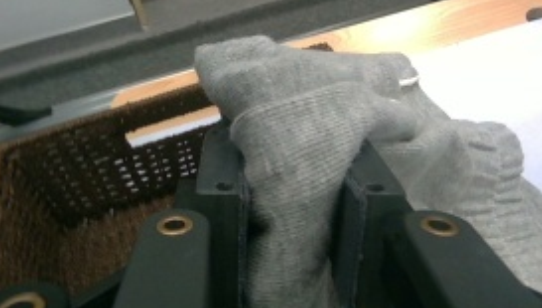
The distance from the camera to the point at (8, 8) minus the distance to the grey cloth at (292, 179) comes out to 120.5 cm.
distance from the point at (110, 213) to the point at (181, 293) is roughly 35.9 cm
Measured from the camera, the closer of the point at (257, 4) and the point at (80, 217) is the point at (80, 217).
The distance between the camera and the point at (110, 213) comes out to 38.8 cm.
